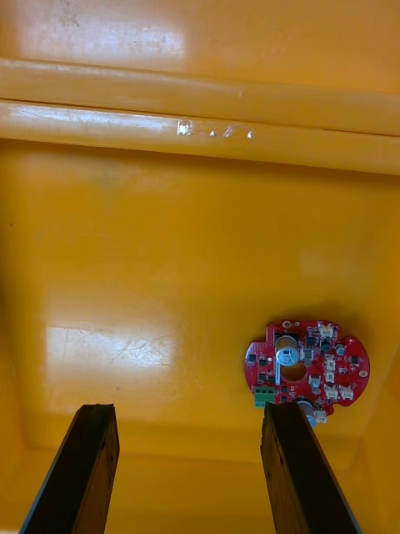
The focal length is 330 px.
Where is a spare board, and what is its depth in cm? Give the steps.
Pixel: (304, 367)
Edge pixels: (247, 352), (366, 382)
Span in the image = sqrt((366 - 247)**2 + (382 - 352)**2) = 123 px
Physical span ~ 9.5 cm
Distance = focal length * physical span / span in the image = 330 * 9.5 / 123 = 25.5 cm
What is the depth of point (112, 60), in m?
0.184
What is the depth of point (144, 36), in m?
0.179
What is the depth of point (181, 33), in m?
0.178
